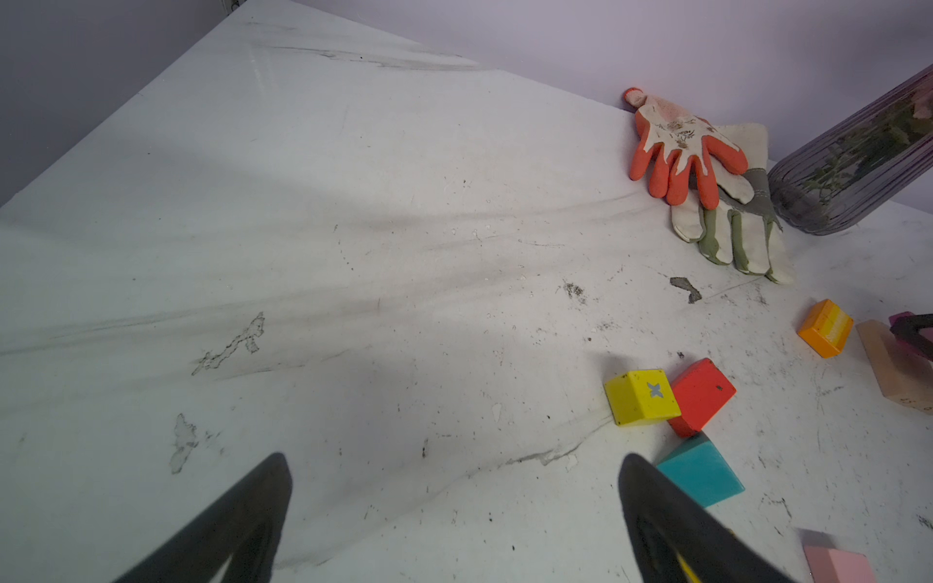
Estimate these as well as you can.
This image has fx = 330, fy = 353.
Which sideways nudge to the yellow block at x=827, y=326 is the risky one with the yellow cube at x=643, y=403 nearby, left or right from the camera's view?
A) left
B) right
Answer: A)
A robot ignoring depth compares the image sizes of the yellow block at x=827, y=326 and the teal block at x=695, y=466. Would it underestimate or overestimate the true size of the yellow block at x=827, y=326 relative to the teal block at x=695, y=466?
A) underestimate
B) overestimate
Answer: A)
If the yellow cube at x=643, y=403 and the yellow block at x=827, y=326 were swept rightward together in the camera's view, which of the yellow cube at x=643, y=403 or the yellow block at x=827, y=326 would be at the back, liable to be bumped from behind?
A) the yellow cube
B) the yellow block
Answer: A)
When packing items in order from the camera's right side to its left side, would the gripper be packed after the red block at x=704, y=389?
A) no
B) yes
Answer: B)
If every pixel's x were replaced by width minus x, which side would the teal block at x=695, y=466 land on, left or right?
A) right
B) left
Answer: B)
